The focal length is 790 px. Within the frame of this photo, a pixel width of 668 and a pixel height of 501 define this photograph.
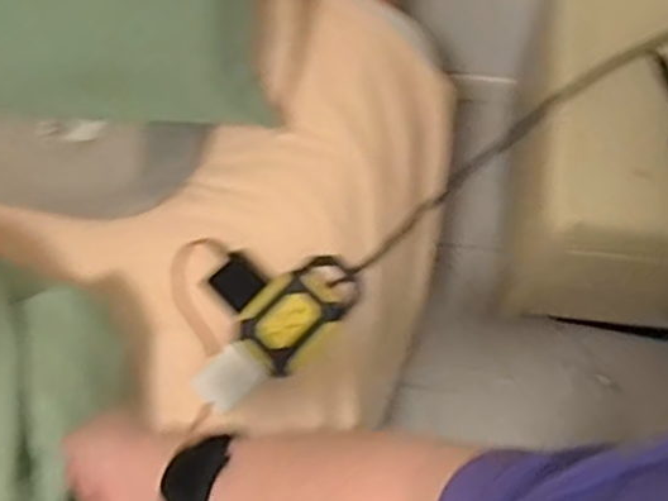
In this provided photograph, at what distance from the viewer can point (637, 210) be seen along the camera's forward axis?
2.855ft

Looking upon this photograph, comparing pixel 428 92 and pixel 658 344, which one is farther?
pixel 658 344

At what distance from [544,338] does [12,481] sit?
0.898m

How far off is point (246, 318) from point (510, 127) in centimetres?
74.6

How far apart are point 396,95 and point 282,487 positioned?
67.2 centimetres

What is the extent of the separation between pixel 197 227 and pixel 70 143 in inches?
6.42

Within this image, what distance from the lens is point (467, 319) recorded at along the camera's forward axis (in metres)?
1.338

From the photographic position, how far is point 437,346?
131.1 cm

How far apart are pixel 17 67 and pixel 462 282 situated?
2.610ft

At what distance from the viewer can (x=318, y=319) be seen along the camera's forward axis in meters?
0.845

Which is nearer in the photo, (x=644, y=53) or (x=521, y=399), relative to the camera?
(x=644, y=53)

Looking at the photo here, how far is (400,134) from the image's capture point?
0.968m

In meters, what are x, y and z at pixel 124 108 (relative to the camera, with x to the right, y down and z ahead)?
(-0.224, -0.152, 0.848)

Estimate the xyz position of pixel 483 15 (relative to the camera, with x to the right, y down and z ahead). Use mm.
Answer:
(244, -382, 1279)

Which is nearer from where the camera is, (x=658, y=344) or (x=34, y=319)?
(x=34, y=319)

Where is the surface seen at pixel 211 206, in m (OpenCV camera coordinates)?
(-0.139, -0.050, 0.904)

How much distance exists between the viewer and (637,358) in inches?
50.67

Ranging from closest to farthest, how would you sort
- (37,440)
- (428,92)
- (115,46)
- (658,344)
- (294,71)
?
(37,440) < (115,46) < (294,71) < (428,92) < (658,344)

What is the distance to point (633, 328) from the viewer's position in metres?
1.276

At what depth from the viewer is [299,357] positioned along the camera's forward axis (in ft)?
2.778

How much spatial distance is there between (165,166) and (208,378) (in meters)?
0.245

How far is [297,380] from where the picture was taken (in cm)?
84.4

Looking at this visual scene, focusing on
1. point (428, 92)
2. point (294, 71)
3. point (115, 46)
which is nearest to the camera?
point (115, 46)
